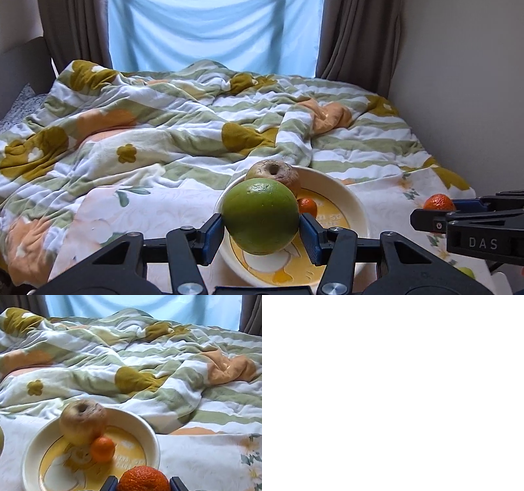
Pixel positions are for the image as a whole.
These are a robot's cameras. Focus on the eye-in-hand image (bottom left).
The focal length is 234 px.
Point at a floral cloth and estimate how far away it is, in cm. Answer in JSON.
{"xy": [217, 459], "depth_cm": 33.2}
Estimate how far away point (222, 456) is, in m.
0.338
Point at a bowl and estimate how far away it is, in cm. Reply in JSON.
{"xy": [148, 434], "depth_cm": 33.3}
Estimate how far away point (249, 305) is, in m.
1.070
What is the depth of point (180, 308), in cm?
130.7
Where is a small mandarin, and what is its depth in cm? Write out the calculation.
Pixel: (102, 449)
Opposite edges: (97, 463), (108, 436)
Size in the image = √((108 - 97)² + (463 - 436)²) = 29 px
Real size ≈ 4.0 cm
Distance from the camera = focal length · real size / size in the image = 234 · 4.0 / 29 = 32.3 cm
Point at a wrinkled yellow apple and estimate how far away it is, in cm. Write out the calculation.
Pixel: (82, 422)
Opposite edges: (59, 422), (107, 424)
Size in the image = √((107 - 59)² + (424 - 422)²) = 48 px
Real size ≈ 7.0 cm
Distance from the camera = focal length · real size / size in the image = 234 · 7.0 / 48 = 34.1 cm
